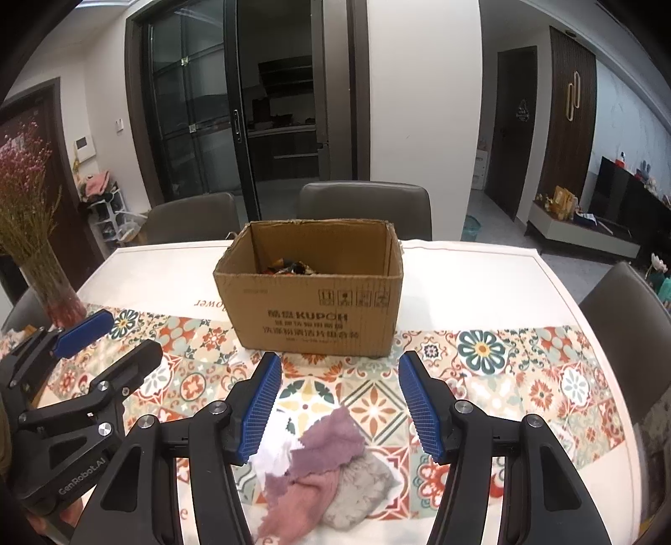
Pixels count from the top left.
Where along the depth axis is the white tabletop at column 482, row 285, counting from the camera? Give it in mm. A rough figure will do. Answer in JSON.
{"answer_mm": 489}
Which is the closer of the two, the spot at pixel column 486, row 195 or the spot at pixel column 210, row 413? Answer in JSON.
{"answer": "spot at pixel column 210, row 413"}
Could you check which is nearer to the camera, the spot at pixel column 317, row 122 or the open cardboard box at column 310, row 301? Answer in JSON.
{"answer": "open cardboard box at column 310, row 301"}
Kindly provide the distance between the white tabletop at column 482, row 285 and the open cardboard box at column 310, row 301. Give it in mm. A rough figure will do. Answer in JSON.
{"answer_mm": 385}
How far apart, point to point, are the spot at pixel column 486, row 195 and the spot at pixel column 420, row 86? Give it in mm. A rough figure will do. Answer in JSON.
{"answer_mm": 2631}
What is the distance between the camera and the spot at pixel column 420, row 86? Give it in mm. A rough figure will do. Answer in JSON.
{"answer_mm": 940}
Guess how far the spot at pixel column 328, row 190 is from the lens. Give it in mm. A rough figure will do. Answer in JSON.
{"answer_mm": 672}
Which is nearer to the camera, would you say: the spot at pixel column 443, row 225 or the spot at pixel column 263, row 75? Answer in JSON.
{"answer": "spot at pixel column 443, row 225"}
